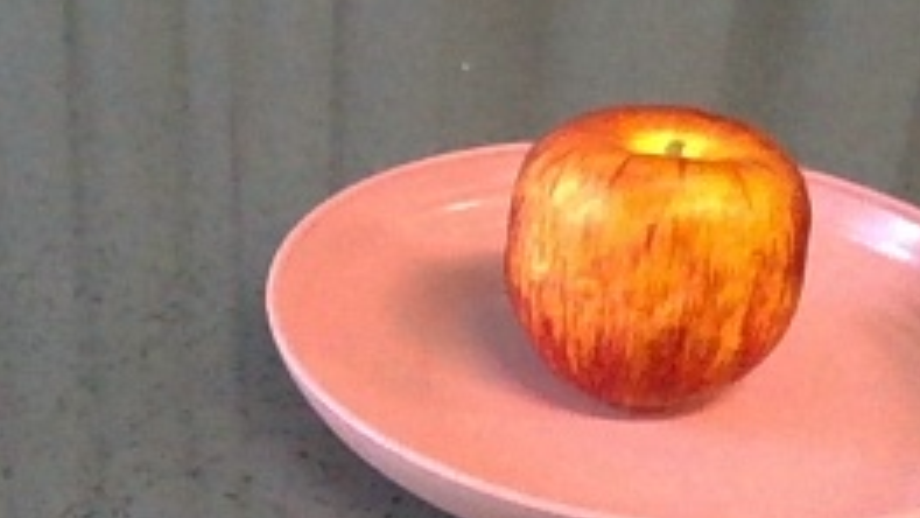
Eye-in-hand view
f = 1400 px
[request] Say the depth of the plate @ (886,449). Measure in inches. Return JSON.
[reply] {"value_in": 12.9}
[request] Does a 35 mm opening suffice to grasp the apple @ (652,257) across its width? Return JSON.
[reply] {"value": false}
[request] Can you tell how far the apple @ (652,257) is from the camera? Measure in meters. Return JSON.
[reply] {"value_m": 0.304}
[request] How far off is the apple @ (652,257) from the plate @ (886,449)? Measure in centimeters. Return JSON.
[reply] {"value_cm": 7.8}
